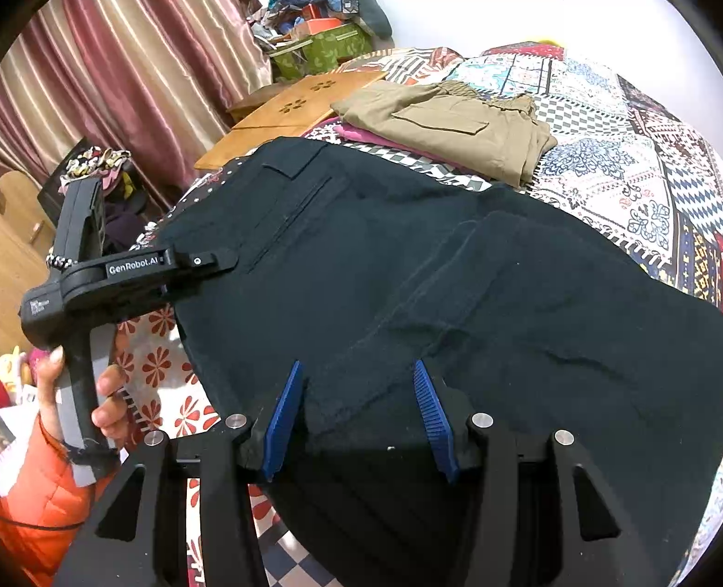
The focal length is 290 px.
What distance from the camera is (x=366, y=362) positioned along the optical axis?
5.08 inches

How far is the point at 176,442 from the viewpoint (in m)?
0.063

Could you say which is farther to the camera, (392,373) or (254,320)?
(254,320)

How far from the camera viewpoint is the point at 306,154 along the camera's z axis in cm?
23.2

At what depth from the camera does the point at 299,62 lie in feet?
3.704

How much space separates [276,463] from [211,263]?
0.486 ft

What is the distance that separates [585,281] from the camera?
12.1cm

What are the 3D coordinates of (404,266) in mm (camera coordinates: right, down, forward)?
(24, -15, 159)

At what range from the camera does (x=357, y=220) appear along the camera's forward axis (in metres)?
0.192

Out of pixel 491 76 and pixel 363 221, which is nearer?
pixel 363 221

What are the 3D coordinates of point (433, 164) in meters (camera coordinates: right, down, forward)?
(0.081, -0.143, 0.289)

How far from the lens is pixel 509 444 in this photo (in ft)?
0.200

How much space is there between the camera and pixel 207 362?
0.489ft

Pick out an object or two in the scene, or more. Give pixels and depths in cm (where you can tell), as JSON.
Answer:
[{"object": "bed", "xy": [619, 144]}, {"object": "wooden board", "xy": [300, 107], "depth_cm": 59.6}, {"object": "black pants", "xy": [411, 287], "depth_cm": 14.8}]

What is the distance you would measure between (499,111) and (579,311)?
0.969 feet

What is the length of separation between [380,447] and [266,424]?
5.5 cm

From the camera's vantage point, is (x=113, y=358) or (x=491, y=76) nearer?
(x=113, y=358)

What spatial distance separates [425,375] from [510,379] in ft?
0.154
